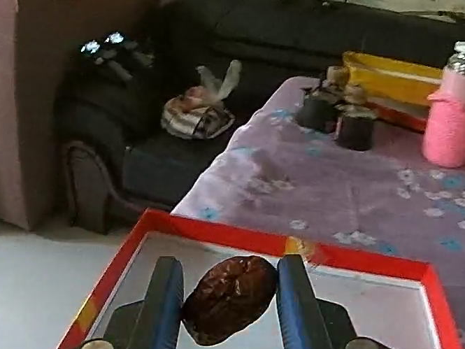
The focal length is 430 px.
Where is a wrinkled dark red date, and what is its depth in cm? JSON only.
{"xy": [229, 305], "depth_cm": 11.2}
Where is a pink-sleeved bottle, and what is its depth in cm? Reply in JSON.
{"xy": [456, 111], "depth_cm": 55.9}
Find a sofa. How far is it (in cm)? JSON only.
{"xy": [124, 104], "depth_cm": 142.0}
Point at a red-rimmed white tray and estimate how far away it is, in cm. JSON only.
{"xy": [435, 307], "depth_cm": 31.2}
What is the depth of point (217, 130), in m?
1.441
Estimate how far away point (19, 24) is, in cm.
115.0
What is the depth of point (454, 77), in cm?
55.4
